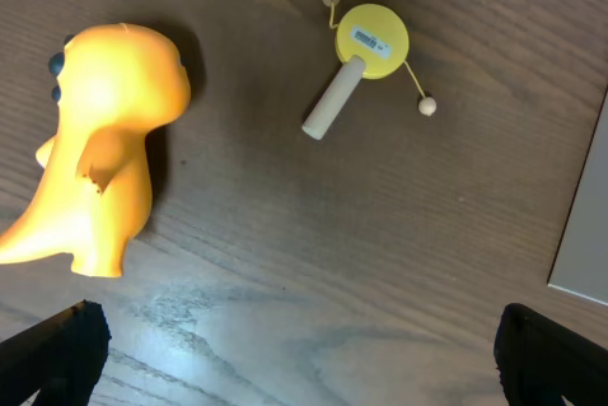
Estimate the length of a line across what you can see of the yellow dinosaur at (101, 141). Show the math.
Physical span ≈ 13.2 cm
Opposite edges: (46, 256), (155, 32)
Span in pixels = √((155 - 46)² + (256 - 32)²) = 249 px
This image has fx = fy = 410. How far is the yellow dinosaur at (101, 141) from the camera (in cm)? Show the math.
Distance = focal length × physical span / span in pixels = 410 × 13.2 / 249 = 21.7 cm
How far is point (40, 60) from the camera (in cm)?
26.4
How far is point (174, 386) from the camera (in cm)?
27.0
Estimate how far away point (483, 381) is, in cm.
29.0
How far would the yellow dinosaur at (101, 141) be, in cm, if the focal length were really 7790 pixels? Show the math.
Distance = focal length × physical span / span in pixels = 7790 × 13.2 / 249 = 413.0 cm
